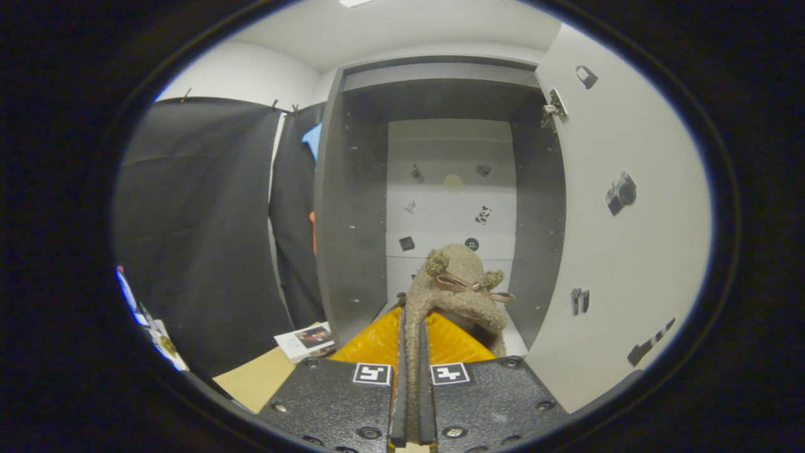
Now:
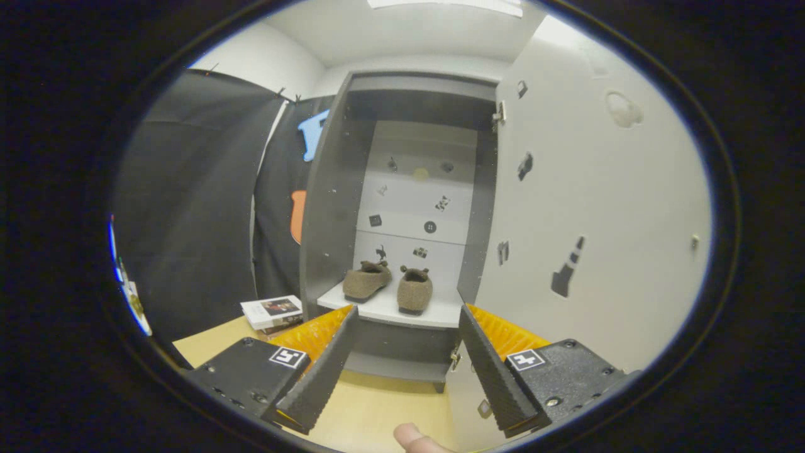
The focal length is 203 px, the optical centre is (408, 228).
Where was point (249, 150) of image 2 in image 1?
[254, 172]
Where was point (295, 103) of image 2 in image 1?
[294, 114]
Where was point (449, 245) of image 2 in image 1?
[494, 262]
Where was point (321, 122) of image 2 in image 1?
[321, 132]
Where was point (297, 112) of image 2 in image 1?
[298, 124]
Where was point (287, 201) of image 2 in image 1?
[306, 223]
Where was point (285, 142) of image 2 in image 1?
[292, 158]
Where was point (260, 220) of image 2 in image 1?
[280, 245]
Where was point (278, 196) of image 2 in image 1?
[295, 218]
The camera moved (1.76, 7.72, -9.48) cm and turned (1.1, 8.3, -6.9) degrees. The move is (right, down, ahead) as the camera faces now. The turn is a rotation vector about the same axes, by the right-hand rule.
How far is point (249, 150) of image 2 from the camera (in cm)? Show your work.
In image 1: (254, 172)
Lens distortion: too large to triangulate
Depth ≈ 75.0 cm
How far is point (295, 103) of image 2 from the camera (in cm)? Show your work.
In image 1: (294, 114)
Lens distortion: too large to triangulate
Depth ≈ 85.3 cm
